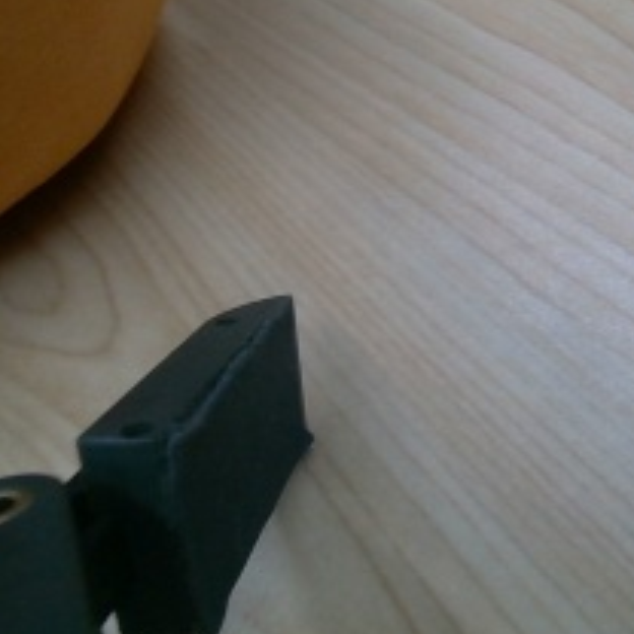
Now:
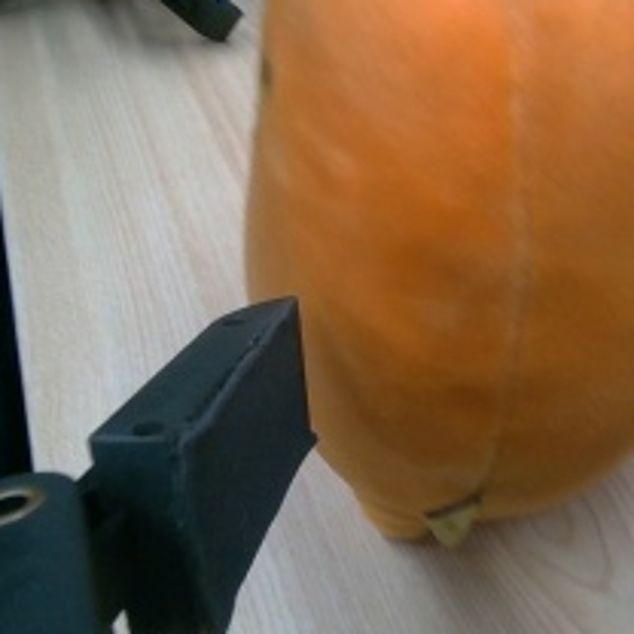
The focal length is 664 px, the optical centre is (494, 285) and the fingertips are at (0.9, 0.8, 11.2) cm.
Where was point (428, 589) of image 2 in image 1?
out of view
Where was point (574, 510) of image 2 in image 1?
[67, 261]
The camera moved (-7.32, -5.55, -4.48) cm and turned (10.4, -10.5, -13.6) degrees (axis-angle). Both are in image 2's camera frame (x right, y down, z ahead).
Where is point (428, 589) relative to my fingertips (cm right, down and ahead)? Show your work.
Same point in image 1: out of view, so can't triangulate
Depth by eye ≈ 16.0 cm
Right of the camera = (x − centre x) × depth / focal length = (428 − 494) × 16.0 / 664 = -1.6 cm
Down from the camera = (y − centre y) × depth / focal length = (589 − 285) × 16.0 / 664 = 7.3 cm
From the fingertips = (right, down, depth) − fingertips = (-1.6, 7.3, 16.0) − (0.9, 0.8, 11.2) = (-2.5, 6.5, 4.8) cm
Would closing now pinch that exact spot? no
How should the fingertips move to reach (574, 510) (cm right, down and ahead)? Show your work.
Same point in image 1: (67, 261)
Lens distortion: small
With the camera's turn undone = (67, 261) rotated by (-10.4, 10.5, 13.6) degrees = (224, 301)
Parallax in x = 224 − 574 = -350 px
Pixels from centre = 224 − 494 = -270 px
Depth = (focal length × move right − pixels from centre × move ahead) / parallax = (664 × (-7.32) − (-270) × (-4.48)) / (-350) = (-4860.48 − 1209.6) / (-350) = -6070.08 / (-350) = 17.3 cm
Right of the camera = (x − centre x) × depth / focal length = (574 − 494) × 17.3 / 664 = 2.1 cm
Down from the camera = (y − centre y) × depth / focal length = (510 − 285) × 17.3 / 664 = 5.9 cm
From the fingertips = (right, down, depth) − fingertips = (2.1, 5.9, 17.3) − (0.9, 0.8, 11.2) = (1.2, 5.1, 6.1) cm
Would closing now pinch that exact spot? no
